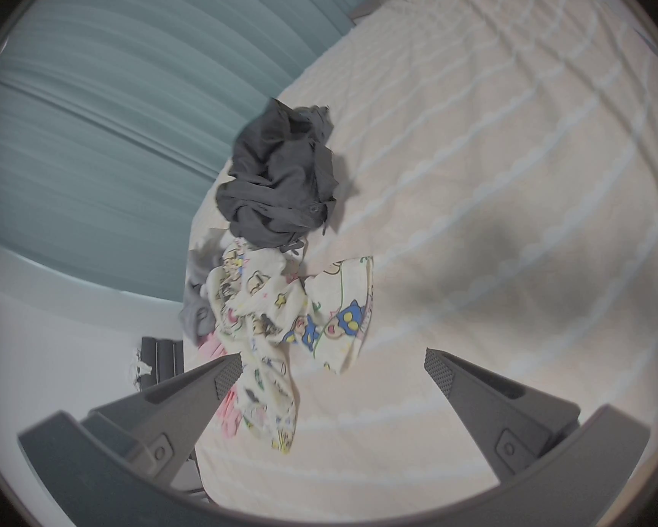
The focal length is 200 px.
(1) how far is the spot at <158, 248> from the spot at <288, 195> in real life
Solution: 1.840 meters
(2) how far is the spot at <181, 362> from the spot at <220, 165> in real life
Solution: 1.848 meters
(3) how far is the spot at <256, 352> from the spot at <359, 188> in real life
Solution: 0.284 meters
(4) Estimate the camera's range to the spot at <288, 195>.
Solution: 0.240 meters
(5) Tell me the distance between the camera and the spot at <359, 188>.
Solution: 0.275 meters
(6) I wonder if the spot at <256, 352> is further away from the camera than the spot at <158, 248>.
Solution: no
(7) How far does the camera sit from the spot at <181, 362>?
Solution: 1.553 meters
